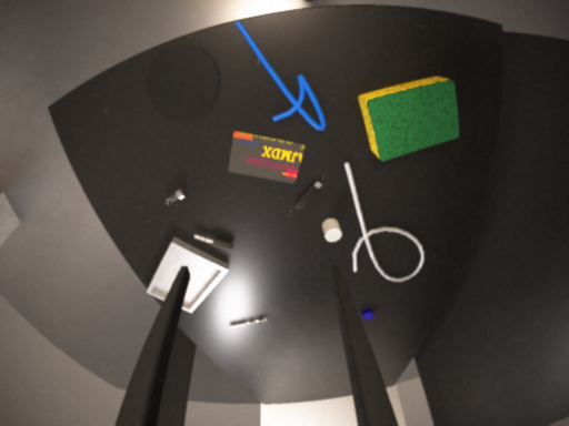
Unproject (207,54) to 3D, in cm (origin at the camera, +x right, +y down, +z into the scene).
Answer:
(-8.2, -16.9, 22.4)

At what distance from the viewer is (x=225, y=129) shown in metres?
0.279

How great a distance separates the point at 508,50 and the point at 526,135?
0.591 ft

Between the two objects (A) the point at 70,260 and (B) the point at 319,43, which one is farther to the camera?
(A) the point at 70,260

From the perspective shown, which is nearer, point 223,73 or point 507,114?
point 223,73

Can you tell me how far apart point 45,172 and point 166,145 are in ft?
4.846

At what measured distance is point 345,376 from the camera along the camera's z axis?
77.3 centimetres

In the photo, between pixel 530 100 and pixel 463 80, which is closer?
pixel 463 80

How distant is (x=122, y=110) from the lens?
252mm

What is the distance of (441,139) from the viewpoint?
0.253 m

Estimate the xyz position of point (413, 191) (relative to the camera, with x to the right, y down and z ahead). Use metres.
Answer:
(0.189, -0.032, 0.335)

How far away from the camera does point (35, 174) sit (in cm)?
100.8

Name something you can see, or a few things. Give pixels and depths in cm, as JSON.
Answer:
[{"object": "cap", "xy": [331, 230], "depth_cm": 33.9}, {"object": "sponge", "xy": [410, 117], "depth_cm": 24.0}, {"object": "bolt", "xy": [179, 194], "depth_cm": 30.9}, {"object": "plug", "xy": [216, 242], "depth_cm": 36.2}, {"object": "tray", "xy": [199, 269], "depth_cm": 40.5}, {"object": "card", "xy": [265, 156], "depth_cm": 30.0}]

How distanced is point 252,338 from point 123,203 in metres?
0.426

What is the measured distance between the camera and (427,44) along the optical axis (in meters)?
0.219

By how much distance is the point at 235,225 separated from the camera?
35.9 cm

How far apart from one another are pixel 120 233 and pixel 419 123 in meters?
0.461

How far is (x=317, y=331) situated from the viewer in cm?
54.3
